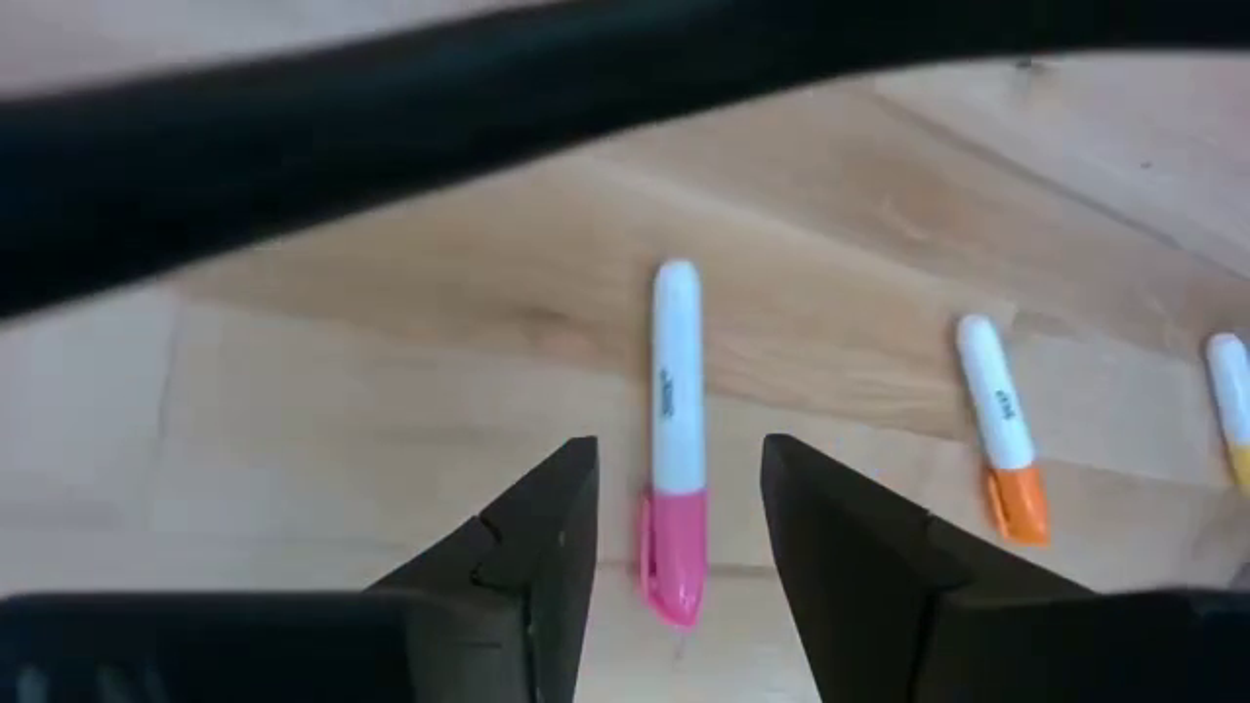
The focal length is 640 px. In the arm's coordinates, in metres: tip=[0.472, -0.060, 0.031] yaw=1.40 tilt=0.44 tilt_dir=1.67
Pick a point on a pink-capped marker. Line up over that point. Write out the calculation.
Pink-capped marker: at (670, 448)
Spot straight below the gripper: (605, 407)
Error right in the picture ≈ 0.013 m
Error up in the picture ≈ -0.009 m
Picture right, in the arm's axes = (cos(yaw), sin(yaw)) = (cos(1.40), sin(1.40)) = (0.170, 0.985)
Picture up, in the arm's axes = (-sin(yaw), cos(yaw)) = (-0.985, 0.170)
Move = error right * picture right + error up * picture up = 0.013 * (0.170, 0.985) + (-0.009) * (-0.985, 0.170) = (0.011, 0.011) m
Goal = tip + move = (0.472, -0.060) + (0.011, 0.011) = (0.483, -0.049) m
Length of the move = sqrt(0.011^2 + 0.011^2) = 0.016 m
Lined up before moving (within 0.02 m)? 0.016 < 0.02, so yes
